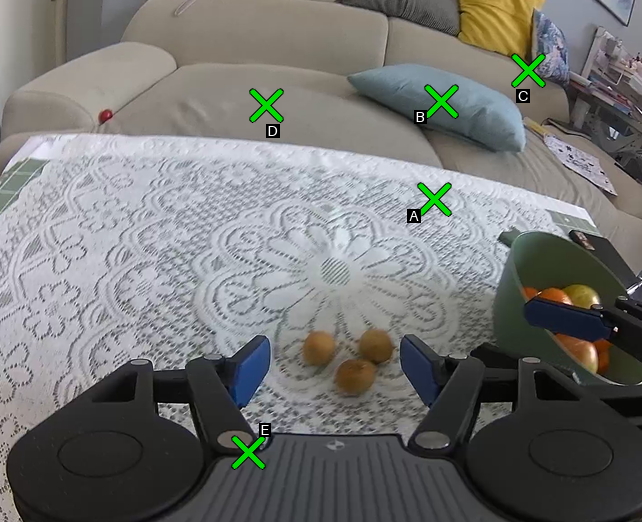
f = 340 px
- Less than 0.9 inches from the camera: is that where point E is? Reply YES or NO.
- NO
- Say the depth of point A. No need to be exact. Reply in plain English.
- Its depth is about 19 inches.
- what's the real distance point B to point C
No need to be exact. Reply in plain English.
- They're about 35 inches apart.
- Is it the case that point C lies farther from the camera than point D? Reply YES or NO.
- YES
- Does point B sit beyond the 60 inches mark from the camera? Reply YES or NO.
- NO
